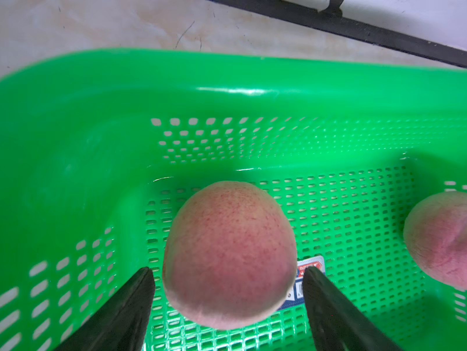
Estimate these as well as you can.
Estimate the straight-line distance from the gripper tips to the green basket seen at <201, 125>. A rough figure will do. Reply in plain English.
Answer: The green basket seen at <201, 125> lies roughly 0.07 meters from the fingertips.
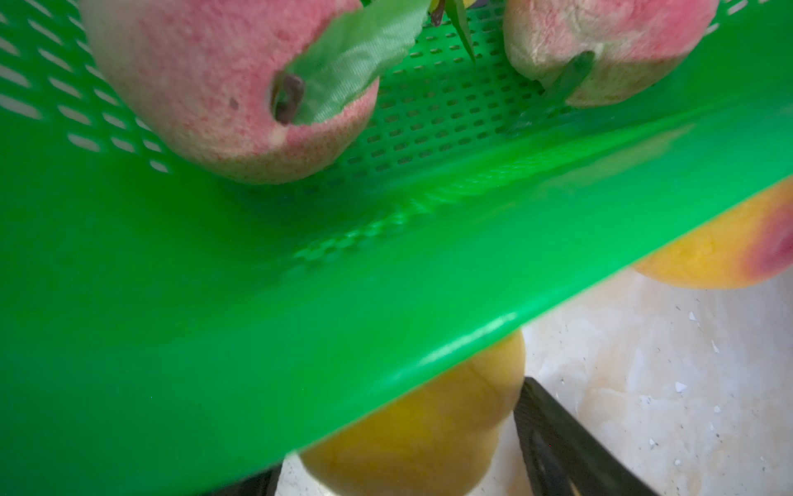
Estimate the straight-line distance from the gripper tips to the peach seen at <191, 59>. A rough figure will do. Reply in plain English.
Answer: The peach seen at <191, 59> lies roughly 0.10 meters from the fingertips.
